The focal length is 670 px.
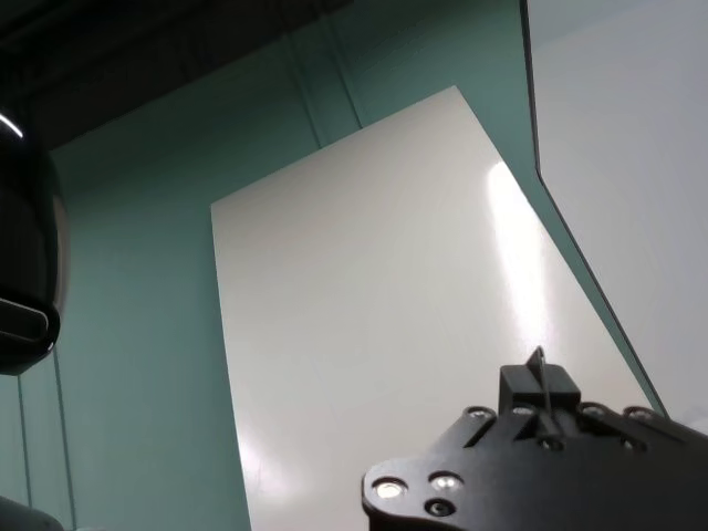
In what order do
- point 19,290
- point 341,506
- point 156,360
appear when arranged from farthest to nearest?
point 156,360 → point 341,506 → point 19,290

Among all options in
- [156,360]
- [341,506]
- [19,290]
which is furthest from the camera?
[156,360]

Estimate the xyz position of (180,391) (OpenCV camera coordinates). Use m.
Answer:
(-0.511, 0.324, 1.875)

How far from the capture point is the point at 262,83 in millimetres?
2245

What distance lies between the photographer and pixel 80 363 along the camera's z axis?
2052 millimetres

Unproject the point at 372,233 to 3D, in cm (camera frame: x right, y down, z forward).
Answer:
(2.1, -10.6, 173.5)

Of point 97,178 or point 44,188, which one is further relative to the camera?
point 97,178

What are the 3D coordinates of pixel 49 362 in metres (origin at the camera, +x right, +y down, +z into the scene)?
(-0.977, 0.272, 2.097)

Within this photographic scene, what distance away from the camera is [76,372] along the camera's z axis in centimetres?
204.5

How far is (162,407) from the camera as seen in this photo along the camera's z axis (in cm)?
188.0

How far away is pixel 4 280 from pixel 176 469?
4.956 ft

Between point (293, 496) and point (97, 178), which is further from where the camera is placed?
point (97, 178)

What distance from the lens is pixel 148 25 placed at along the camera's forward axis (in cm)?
242.6

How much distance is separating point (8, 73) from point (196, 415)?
164.8cm

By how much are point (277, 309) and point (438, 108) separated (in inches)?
29.28

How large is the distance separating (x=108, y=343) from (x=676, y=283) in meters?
1.704

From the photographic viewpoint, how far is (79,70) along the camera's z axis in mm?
2490

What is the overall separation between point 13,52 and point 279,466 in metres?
1.982

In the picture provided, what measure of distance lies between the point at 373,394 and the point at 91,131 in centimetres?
157.7

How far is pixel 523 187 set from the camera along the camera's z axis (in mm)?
1797

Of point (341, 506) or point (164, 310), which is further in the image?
point (164, 310)

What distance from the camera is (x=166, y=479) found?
178.8 cm

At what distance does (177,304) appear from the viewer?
6.554 ft
